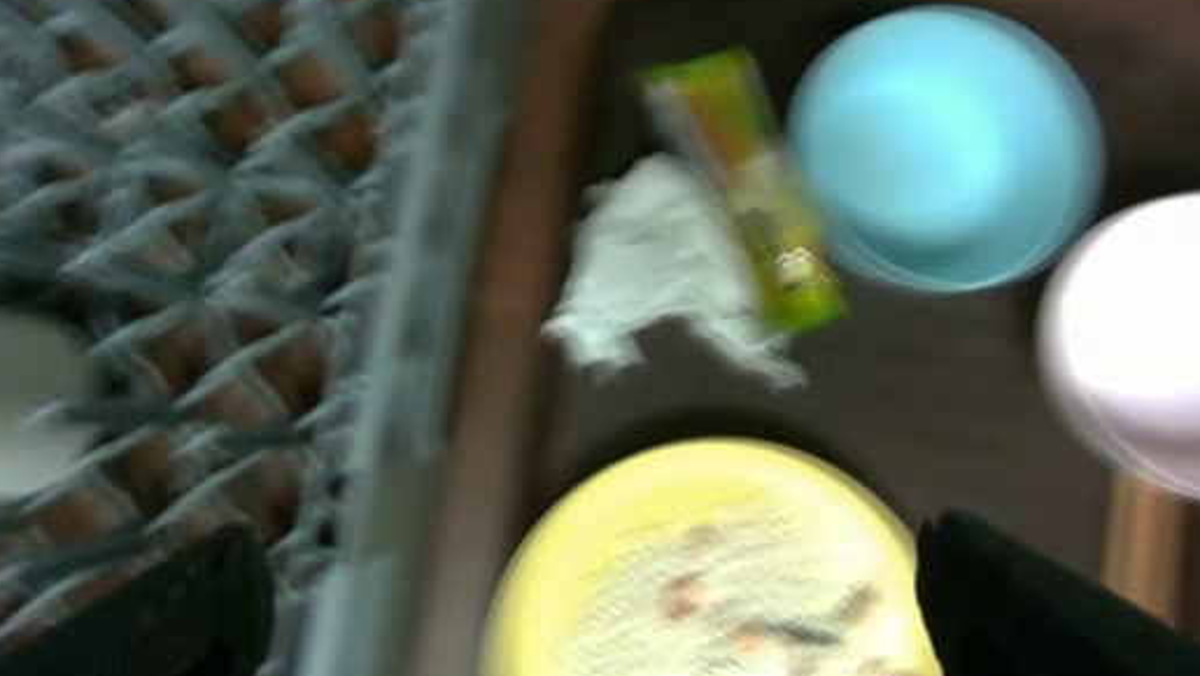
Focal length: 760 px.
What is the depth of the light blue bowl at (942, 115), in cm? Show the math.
Physical size ~ 12.2 cm
Edge pixels: (903, 12), (993, 282)
Size in pixels = sqrt((993 - 903)**2 + (282 - 12)**2) = 285 px
Distance = focal length * physical size / size in pixels = 760 * 12.2 / 285 = 32.5 cm
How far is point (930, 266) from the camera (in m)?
0.331
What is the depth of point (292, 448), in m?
0.328
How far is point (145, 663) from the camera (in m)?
0.074
